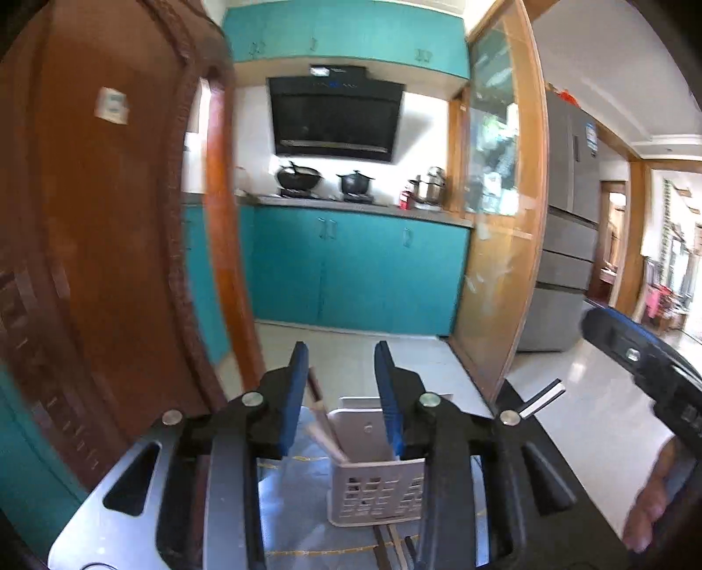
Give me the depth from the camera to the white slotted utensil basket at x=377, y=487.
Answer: Maybe 19.2 cm.
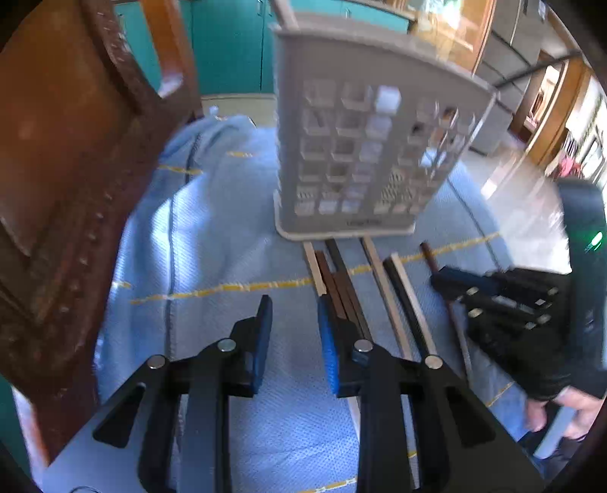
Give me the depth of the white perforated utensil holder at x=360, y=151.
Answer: Maybe 12.4 cm.
